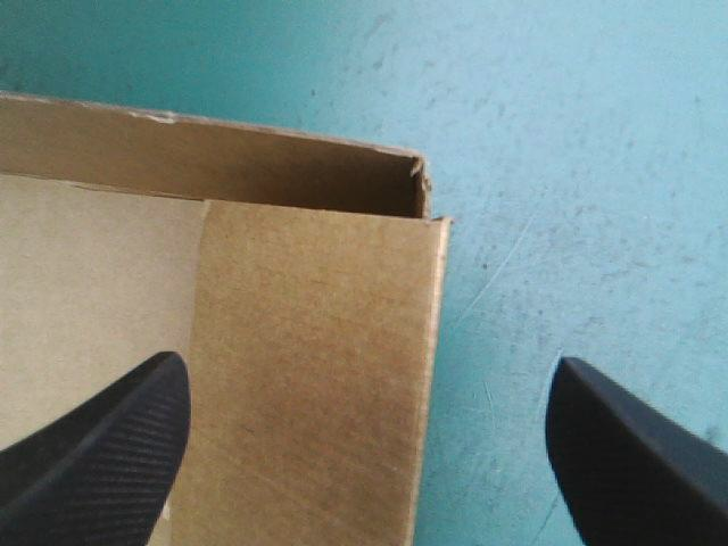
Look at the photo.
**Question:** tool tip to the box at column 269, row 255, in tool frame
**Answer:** That's 0.030 meters to the left, 0.010 meters up and 0.056 meters forward.

